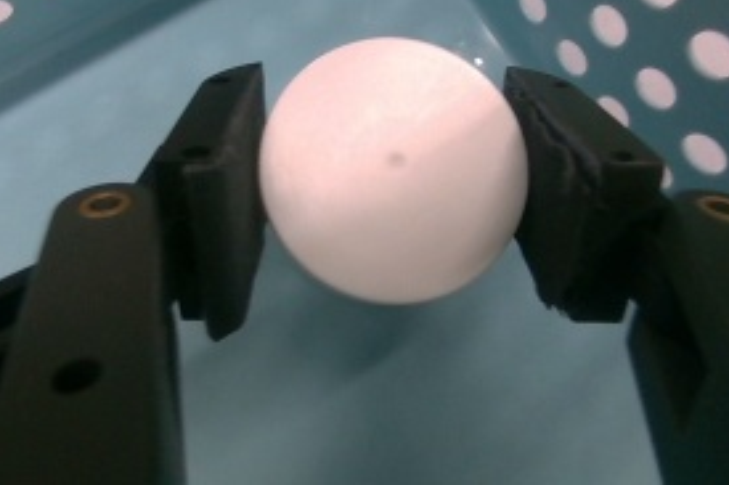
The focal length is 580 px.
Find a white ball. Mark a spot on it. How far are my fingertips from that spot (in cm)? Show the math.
Where the fingertips would meet: pixel (370, 142), depth ≈ 10.8 cm
White ball: pixel (393, 168), depth ≈ 8.6 cm
Forward = object depth - fingertip depth = 8.6 - 10.8 = -2.2 cm
Right of the fingertips ≈ 0.3 cm
Down from the fingertips ≈ 0.5 cm
Total distance = √(forward² + right² + down²) = √((-2.2)² + 0.3² + 0.5²) = 2.3 cm
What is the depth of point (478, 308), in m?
0.135
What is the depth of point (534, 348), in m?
0.133
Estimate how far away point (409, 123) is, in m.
0.087
